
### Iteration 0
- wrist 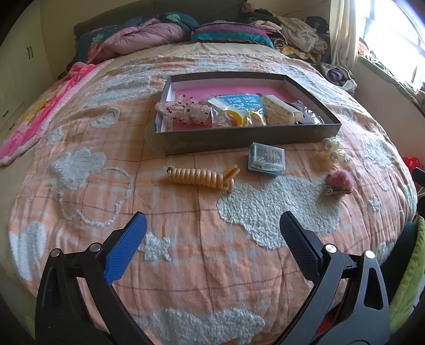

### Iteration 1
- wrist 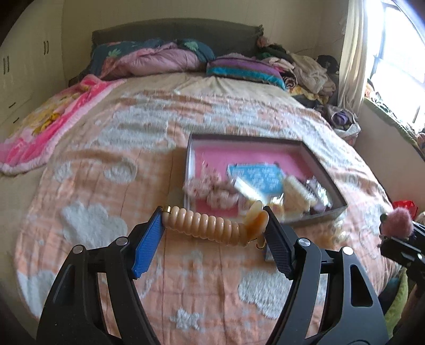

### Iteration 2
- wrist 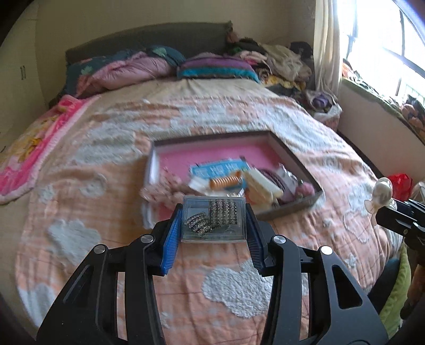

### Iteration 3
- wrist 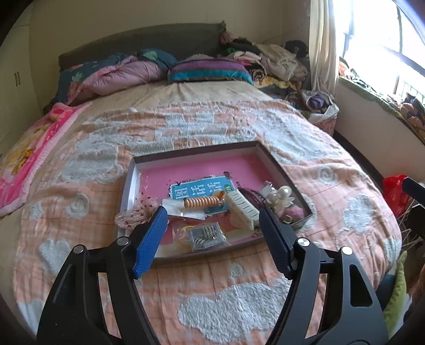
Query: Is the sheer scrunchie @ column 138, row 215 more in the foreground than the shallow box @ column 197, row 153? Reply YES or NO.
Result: YES.
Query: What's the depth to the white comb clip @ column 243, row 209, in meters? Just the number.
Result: 0.235
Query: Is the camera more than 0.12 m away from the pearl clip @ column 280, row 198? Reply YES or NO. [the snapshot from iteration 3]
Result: YES.
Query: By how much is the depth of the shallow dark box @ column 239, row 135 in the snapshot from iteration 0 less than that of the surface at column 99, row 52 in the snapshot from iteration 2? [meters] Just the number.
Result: 1.021
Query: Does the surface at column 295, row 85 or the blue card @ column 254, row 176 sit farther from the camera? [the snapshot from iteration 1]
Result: surface at column 295, row 85
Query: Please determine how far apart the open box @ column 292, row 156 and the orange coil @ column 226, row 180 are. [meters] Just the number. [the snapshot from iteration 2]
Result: 0.171
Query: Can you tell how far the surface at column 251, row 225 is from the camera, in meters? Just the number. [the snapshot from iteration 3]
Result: 0.217
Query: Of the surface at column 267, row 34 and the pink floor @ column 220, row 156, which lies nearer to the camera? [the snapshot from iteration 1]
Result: pink floor @ column 220, row 156
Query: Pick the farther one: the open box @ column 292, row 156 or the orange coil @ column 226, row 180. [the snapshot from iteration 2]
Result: open box
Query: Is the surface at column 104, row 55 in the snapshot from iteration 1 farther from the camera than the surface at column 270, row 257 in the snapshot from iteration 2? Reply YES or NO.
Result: YES.
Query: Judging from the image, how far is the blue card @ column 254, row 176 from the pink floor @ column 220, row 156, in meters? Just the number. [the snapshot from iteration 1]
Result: 0.088
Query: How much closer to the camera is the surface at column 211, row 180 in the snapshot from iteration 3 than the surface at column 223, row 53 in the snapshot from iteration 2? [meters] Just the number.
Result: 1.291
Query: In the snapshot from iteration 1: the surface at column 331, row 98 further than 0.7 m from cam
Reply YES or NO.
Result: YES.
